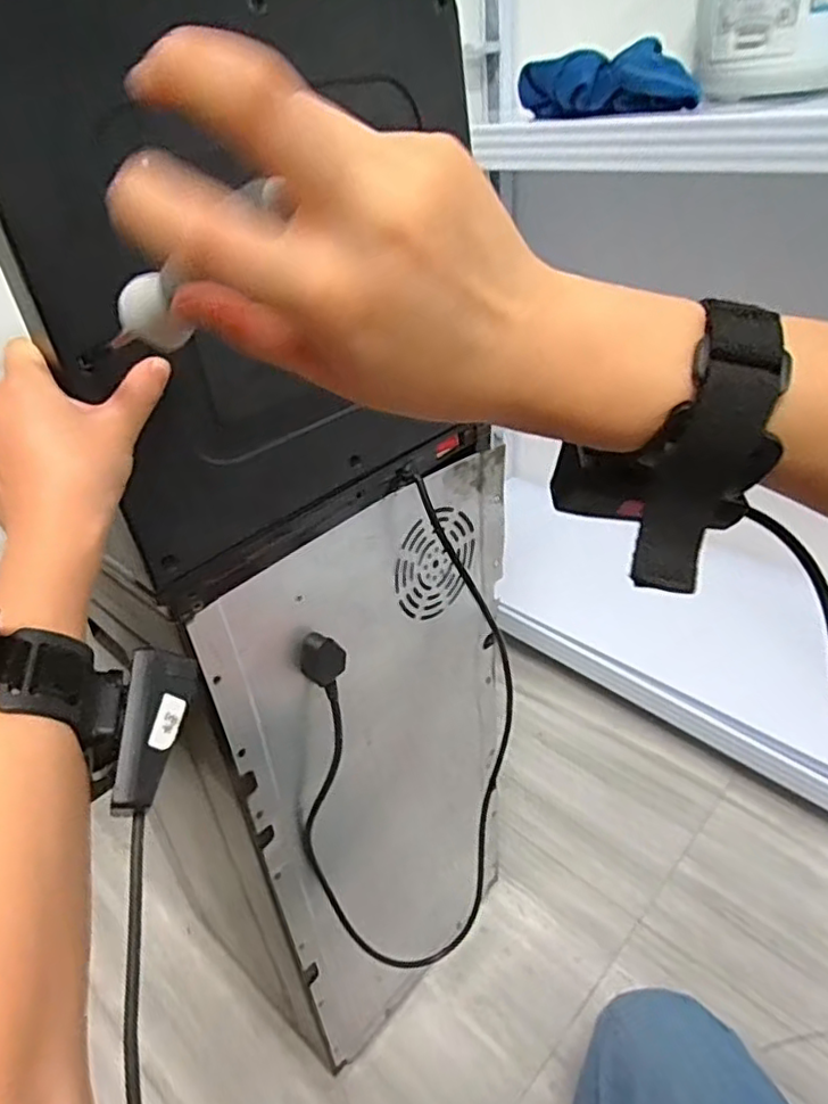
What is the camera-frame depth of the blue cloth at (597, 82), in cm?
86.5
